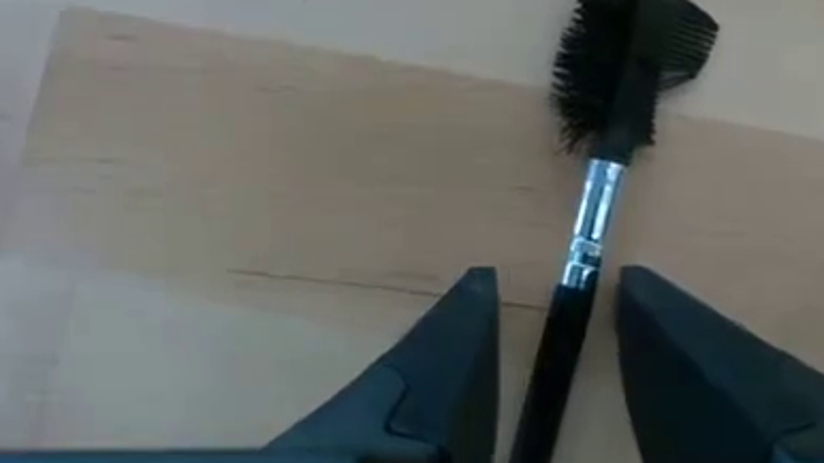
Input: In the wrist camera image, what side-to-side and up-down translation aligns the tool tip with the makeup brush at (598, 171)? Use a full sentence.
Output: Centering the claw on the makeup brush at (598, 171) means moving it 4 millimeters to the right and 19 millimeters up.
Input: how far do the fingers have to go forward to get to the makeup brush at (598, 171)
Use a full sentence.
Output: The along-axis distance from the fingertips to the makeup brush at (598, 171) works out to 8 millimeters.
